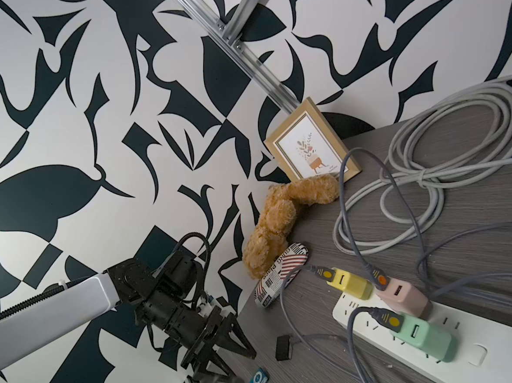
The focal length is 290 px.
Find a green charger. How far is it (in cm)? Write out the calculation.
Pixel: (409, 328)
Endpoints: (367, 308), (455, 351)
Apparent size = sqrt((455 - 367)^2 + (351 - 308)^2) = 98 px
Physical size: about 9.5 cm
Depth = focal length * physical size / apparent size = 290 * 9.5 / 98 = 28.1 cm
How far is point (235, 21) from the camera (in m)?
0.67
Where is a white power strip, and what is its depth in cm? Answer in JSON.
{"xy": [502, 359], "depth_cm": 26.3}
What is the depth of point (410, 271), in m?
0.42
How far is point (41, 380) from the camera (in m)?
0.66
